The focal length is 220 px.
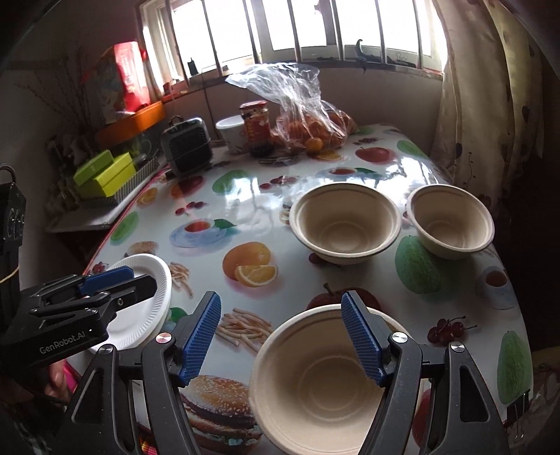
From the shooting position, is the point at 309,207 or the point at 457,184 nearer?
the point at 309,207

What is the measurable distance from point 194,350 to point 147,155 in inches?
31.73

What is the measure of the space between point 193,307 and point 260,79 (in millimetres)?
533

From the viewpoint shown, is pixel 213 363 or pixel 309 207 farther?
pixel 309 207

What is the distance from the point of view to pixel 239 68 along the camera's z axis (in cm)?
57.7

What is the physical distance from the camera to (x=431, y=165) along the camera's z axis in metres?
0.366

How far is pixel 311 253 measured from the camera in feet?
0.888

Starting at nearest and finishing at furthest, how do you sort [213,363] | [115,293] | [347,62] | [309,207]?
[115,293] < [213,363] < [309,207] < [347,62]

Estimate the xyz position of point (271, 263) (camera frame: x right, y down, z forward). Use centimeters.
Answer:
(-1.0, 3.2, 27.0)

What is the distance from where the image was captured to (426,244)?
0.719ft

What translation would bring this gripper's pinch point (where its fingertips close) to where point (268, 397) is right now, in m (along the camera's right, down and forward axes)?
(-0.009, 0.085, 0.002)

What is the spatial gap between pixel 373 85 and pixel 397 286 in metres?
0.646

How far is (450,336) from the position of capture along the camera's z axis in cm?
15.5

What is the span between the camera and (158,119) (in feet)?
2.073

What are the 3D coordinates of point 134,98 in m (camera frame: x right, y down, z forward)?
(-0.526, -0.507, 0.524)

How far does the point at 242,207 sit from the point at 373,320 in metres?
0.311

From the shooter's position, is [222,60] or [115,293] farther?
[222,60]

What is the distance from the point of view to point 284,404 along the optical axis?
137 millimetres

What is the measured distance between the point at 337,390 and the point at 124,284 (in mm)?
197

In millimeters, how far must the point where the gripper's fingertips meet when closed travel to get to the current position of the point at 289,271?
128

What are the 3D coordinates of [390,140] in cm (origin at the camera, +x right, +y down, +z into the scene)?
(29.3, -25.8, 47.2)

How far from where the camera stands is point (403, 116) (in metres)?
0.560

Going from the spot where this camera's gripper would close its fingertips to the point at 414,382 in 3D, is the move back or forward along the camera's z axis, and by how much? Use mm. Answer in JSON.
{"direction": "back", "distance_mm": 82}

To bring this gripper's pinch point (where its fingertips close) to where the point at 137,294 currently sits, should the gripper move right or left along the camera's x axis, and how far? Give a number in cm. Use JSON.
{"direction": "left", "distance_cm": 10.9}

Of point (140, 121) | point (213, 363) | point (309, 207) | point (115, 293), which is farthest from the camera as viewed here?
point (140, 121)

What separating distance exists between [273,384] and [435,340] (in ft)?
0.543

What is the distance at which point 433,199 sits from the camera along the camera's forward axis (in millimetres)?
252
